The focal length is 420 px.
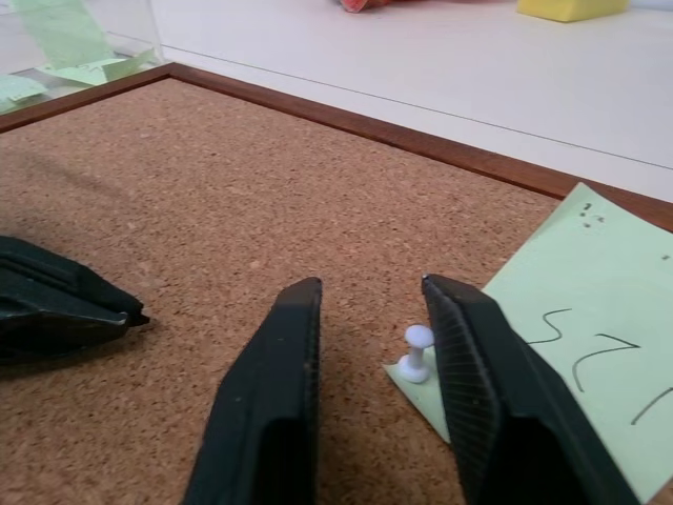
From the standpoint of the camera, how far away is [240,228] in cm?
14.6

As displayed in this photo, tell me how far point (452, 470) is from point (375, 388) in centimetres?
2.4

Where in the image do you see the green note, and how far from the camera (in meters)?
[573,315], 0.106 meters

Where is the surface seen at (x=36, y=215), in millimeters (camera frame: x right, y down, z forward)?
(-111, -14, 155)

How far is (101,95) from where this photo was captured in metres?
0.241

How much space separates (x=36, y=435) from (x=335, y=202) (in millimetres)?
112

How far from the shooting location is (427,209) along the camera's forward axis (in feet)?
0.503

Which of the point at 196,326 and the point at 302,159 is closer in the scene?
the point at 196,326

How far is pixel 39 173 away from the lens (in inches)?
7.04

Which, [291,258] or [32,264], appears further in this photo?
[291,258]

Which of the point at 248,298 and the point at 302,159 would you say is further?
the point at 302,159

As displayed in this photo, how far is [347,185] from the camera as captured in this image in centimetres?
16.7

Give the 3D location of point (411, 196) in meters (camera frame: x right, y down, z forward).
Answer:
(0.031, -0.022, 0.160)

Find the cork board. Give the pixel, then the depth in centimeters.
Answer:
(209, 209), 15.5 centimeters

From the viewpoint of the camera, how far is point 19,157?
0.190m

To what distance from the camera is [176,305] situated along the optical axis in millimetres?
119

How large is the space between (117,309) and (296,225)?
0.212 ft

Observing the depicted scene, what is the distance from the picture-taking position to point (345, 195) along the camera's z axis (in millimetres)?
162

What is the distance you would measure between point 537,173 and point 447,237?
2.36 inches
